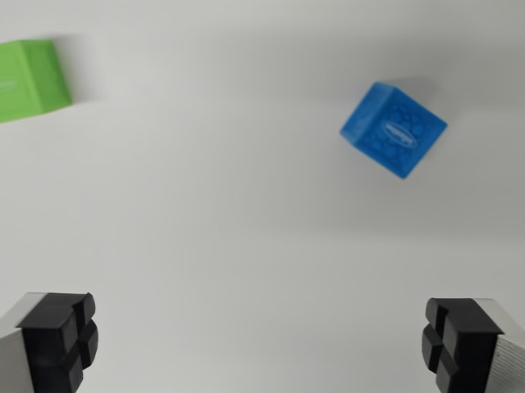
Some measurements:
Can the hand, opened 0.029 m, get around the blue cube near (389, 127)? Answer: No
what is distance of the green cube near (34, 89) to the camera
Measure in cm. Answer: Somewhere near 30.8 cm.
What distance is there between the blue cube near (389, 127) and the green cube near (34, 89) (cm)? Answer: 26.8 cm
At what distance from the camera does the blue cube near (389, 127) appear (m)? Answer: Roughly 0.325 m from the viewpoint.
